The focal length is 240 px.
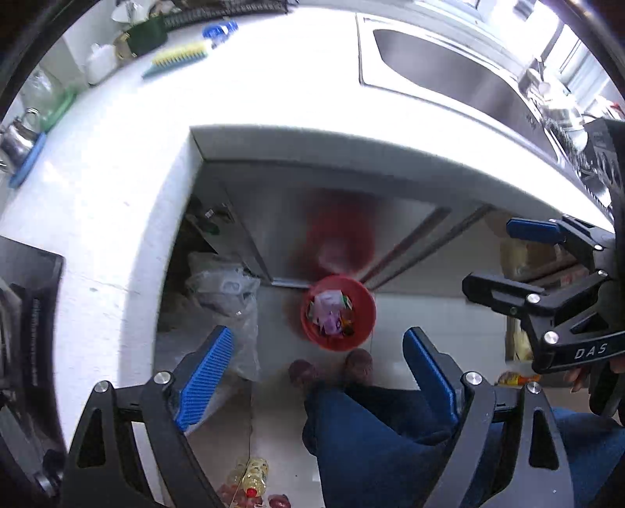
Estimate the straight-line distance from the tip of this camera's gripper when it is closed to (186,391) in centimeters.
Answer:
8.0

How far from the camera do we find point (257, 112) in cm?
17.9

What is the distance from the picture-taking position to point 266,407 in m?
0.767

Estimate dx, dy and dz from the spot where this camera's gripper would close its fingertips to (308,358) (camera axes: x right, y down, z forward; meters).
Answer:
(-0.029, 0.310, 0.703)

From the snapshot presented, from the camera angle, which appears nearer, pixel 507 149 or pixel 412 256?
pixel 507 149

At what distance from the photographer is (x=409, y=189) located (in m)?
0.256

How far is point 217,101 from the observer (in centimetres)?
18.3

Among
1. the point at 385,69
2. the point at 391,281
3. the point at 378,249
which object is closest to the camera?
the point at 385,69

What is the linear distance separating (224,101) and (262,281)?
709mm

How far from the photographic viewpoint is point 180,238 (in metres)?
0.498

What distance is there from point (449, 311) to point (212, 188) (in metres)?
1.015

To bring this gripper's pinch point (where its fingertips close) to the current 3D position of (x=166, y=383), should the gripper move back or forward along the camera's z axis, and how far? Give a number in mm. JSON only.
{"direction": "back", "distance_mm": 67}

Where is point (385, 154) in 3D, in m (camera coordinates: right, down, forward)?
(0.063, -0.101, 0.199)

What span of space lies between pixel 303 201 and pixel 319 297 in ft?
1.642

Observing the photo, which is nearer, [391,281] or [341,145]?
[341,145]

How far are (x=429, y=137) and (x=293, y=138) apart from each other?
128 mm

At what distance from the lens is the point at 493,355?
892 mm

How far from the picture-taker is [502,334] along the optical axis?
0.922m

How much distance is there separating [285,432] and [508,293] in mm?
929

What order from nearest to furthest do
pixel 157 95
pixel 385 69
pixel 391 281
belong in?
pixel 157 95 < pixel 385 69 < pixel 391 281

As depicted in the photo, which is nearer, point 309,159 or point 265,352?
point 309,159

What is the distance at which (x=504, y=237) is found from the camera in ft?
1.084

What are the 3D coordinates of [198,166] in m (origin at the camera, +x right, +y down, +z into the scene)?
(-0.115, -0.096, 0.200)

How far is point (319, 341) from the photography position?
691 millimetres

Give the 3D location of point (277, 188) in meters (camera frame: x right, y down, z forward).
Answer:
(-0.049, -0.096, 0.293)

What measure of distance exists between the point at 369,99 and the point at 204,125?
6.37 inches

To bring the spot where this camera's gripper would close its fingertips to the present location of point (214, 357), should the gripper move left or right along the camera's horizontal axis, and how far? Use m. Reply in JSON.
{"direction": "left", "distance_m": 0.043}
